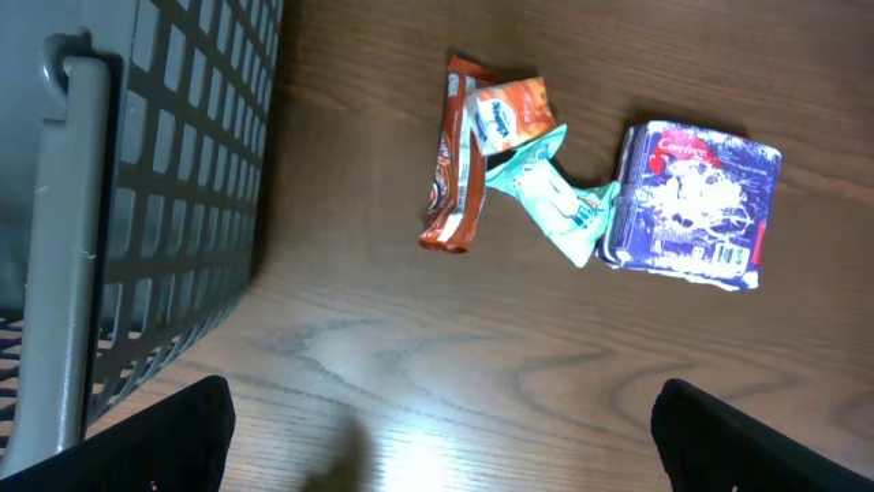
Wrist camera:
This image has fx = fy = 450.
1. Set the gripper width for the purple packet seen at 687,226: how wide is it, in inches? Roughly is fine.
about 5 inches
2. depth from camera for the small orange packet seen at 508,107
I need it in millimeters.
about 362 millimeters
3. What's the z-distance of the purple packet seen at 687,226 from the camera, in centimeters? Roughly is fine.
about 36 centimeters
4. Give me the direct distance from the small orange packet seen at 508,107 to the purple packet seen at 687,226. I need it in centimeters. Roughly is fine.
about 18 centimeters
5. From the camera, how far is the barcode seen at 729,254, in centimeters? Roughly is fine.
about 36 centimeters
